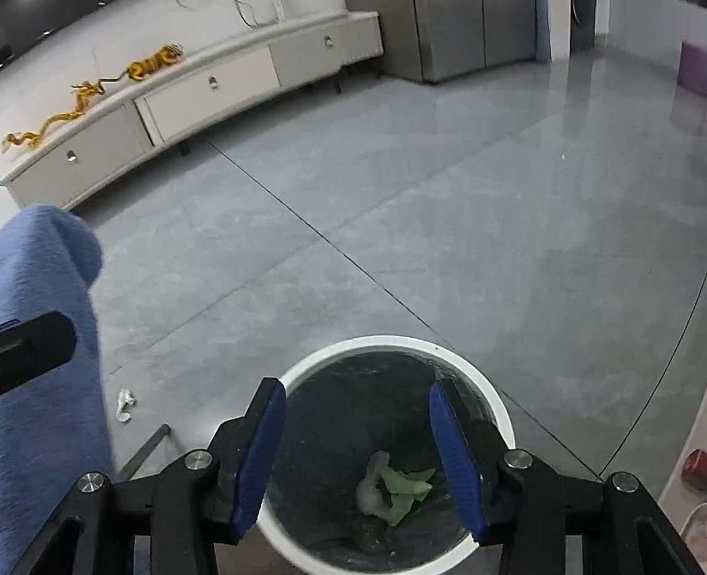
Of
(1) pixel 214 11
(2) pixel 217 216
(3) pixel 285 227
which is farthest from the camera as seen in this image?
(1) pixel 214 11

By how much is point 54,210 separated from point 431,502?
0.60 metres

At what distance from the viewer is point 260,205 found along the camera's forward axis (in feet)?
3.52

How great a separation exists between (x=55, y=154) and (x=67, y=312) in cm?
121.5

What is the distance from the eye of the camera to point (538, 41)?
169.5cm

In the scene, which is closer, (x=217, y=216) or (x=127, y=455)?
(x=127, y=455)

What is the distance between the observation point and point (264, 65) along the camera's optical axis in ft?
4.41

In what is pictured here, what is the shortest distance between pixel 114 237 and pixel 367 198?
89.3cm

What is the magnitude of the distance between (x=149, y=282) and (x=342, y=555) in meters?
0.88

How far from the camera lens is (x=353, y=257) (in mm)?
852

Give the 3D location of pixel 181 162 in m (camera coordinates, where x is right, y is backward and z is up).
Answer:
(-0.739, -1.435, 0.536)

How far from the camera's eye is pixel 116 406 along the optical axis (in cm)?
66.4

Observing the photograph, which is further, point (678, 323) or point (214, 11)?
point (214, 11)

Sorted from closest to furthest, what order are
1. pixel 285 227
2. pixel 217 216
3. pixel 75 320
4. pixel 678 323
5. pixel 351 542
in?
pixel 75 320 < pixel 351 542 < pixel 678 323 < pixel 285 227 < pixel 217 216

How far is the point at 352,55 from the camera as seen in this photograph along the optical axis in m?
1.53

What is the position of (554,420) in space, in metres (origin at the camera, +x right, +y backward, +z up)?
(0.326, -0.521, -0.214)

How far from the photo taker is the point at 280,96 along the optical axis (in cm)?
175.7

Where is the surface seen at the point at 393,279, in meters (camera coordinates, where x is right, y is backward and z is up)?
(0.084, -0.786, 0.016)

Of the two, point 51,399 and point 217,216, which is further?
point 217,216

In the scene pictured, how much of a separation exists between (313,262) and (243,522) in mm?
807

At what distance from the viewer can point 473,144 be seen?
1.14m

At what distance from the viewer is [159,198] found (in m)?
1.25

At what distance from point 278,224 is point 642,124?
158.0 cm
